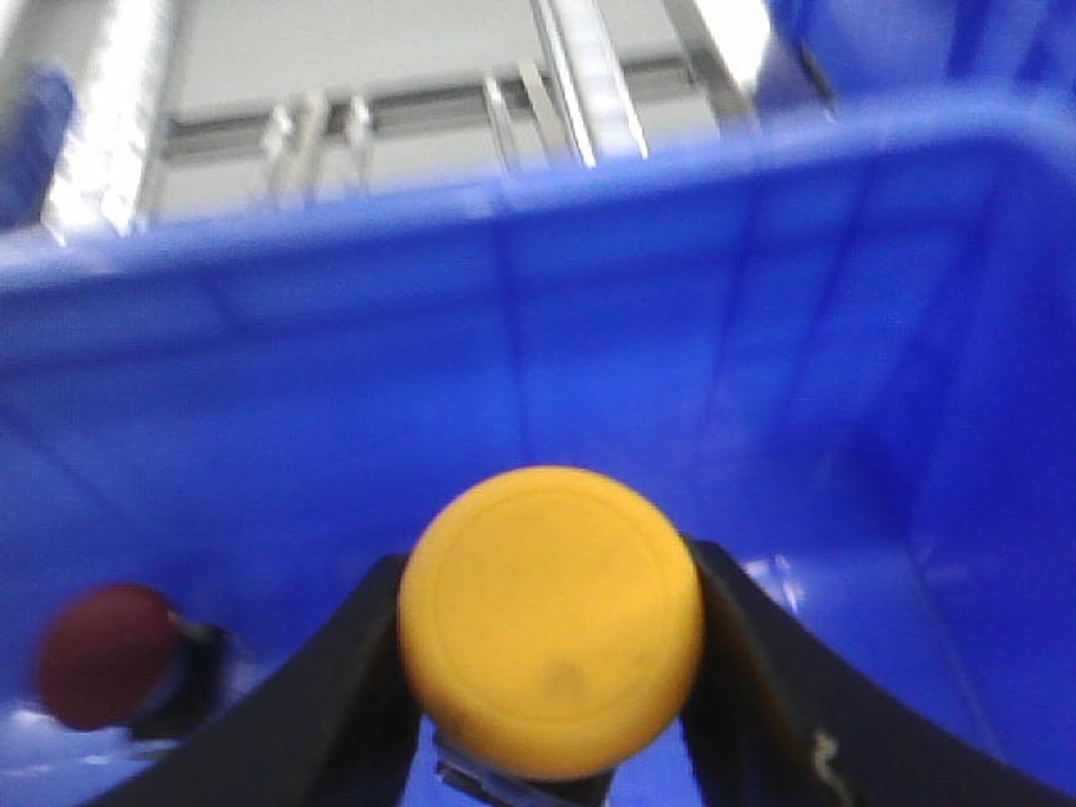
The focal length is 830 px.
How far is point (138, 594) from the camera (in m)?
0.23
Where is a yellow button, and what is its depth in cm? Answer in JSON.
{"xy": [553, 589], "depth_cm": 10.4}
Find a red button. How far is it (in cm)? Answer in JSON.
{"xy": [101, 658], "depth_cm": 22.6}
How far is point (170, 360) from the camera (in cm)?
22.2
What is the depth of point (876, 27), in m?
0.38
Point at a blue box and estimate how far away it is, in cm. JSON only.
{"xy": [506, 321], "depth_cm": 23.2}
